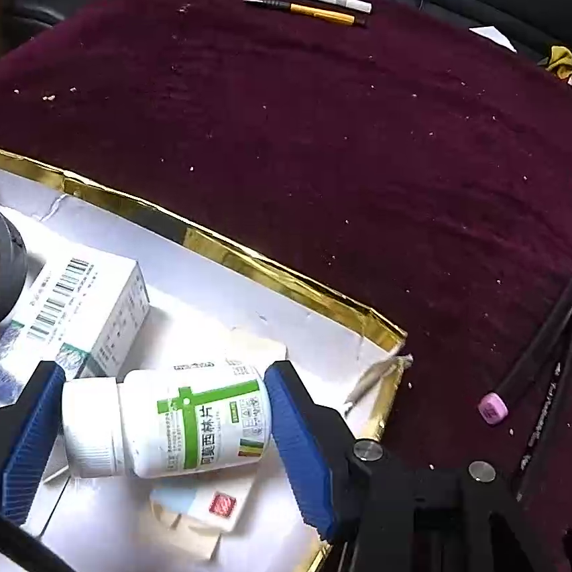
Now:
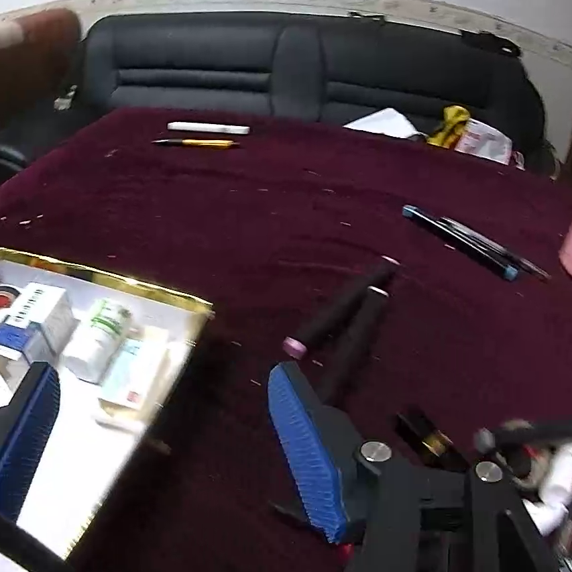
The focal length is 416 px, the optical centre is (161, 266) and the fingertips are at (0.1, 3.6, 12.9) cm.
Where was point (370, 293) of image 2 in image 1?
out of view
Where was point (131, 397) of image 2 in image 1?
[219, 506]
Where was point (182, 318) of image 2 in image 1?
[355, 352]
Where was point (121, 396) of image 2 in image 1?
[202, 505]
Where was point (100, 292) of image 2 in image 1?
[191, 265]
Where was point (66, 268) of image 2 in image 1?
[112, 202]
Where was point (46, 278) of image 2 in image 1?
[72, 213]
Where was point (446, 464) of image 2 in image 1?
out of view
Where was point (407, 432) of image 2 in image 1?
out of view
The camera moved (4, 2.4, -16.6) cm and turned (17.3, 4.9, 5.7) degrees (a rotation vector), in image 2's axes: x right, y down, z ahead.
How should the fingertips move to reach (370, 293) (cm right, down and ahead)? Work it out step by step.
In image 1: out of view, so can't triangulate
Depth by eye ≈ 30.8 cm
Right of the camera ≈ 17.1 cm
Down from the camera ≈ 2.2 cm
Offset = (right, down, depth) - fingertips = (17.1, 2.2, 30.8) - (0.1, 3.6, 12.9) = (17.0, -1.4, 17.9) cm
Between the fingers? no
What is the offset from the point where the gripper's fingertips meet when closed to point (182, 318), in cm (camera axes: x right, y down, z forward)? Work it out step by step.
In image 1: (355, 352)
Lens distortion: significant, but it mostly cancels in the depth
Corrected for the turn = (355, 352) rotated by (-17.3, -4.9, -5.7) degrees = (346, 469)
Parallax in x = 346 - 182 = 164 px
Pixels from centre = 346 - 161 = 185 px
Depth = (focal length × move right - pixels from centre × move ahead) / parallax = (416 × 4 - 185 × (-16.6)) / 164 = (1664 - (-3071)) / 164 = 4735 / 164 = 28.9 cm
Right of the camera = (x - centre x) × depth / focal length = (182 - 161) × 28.9 / 416 = 1.5 cm
Down from the camera = (y - centre y) × depth / focal length = (318 - 266) × 28.9 / 416 = 3.6 cm
Offset = (right, down, depth) - fingertips = (1.5, 3.6, 28.9) - (0.1, 3.6, 12.9) = (1.4, 0.0, 16.0) cm
Between the fingers? no
